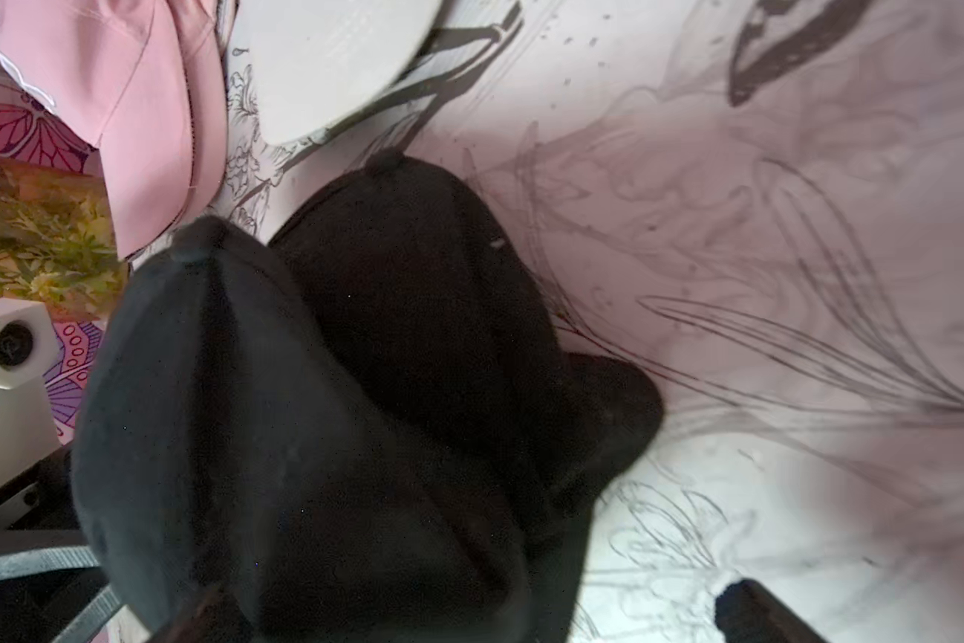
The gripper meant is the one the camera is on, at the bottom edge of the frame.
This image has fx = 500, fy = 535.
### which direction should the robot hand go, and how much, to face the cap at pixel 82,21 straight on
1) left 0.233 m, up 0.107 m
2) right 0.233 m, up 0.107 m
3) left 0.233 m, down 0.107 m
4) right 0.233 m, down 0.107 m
1

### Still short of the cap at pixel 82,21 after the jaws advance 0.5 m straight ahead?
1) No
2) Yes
1

